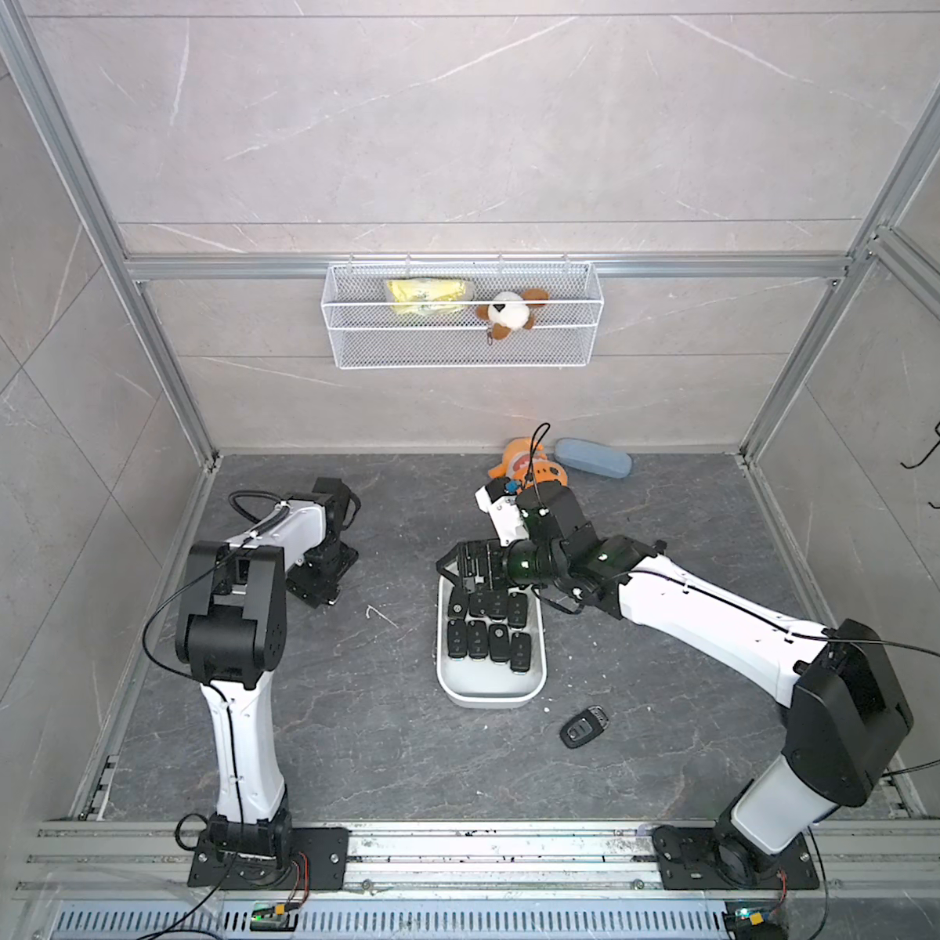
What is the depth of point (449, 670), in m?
0.92
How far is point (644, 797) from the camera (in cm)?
80.5
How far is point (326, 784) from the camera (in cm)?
81.6
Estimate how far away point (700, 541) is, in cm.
108.5
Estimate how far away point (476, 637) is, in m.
0.94
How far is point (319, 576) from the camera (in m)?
0.91
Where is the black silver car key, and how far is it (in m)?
(579, 729), 0.846 m
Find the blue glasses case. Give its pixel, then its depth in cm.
(593, 457), 117.9 cm
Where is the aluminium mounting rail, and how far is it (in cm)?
(858, 857), 76.2 cm
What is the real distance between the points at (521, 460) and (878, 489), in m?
0.59
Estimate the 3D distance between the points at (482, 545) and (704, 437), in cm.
77.1
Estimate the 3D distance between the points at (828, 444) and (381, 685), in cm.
89.9
